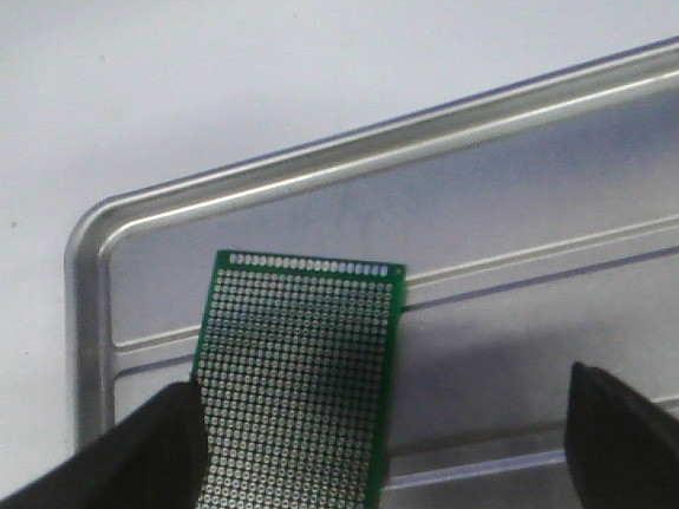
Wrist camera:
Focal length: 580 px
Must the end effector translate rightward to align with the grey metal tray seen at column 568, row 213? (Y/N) Y
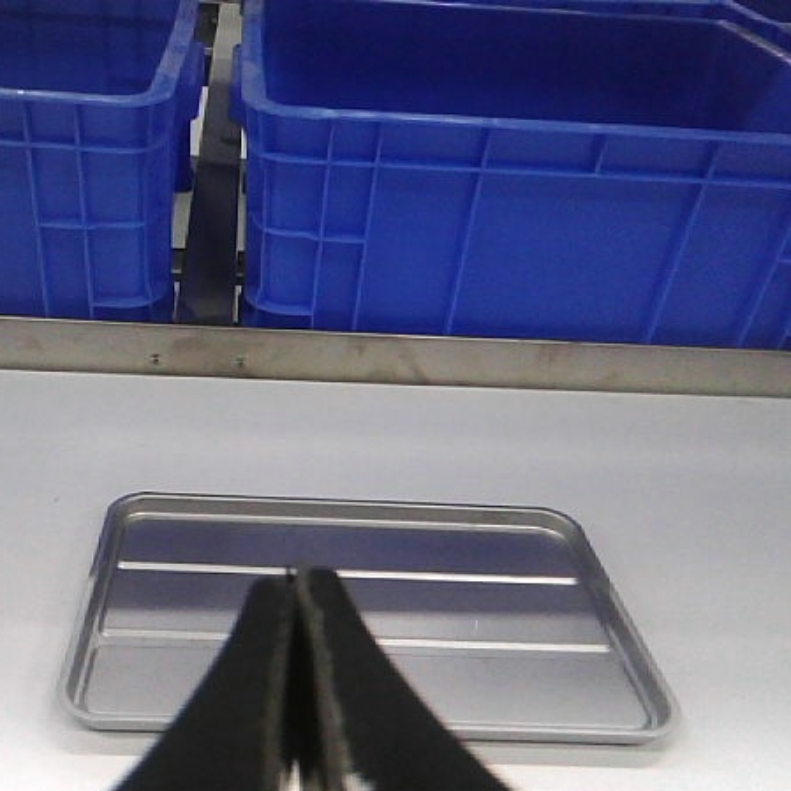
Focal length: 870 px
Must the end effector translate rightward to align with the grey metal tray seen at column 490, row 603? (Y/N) Y
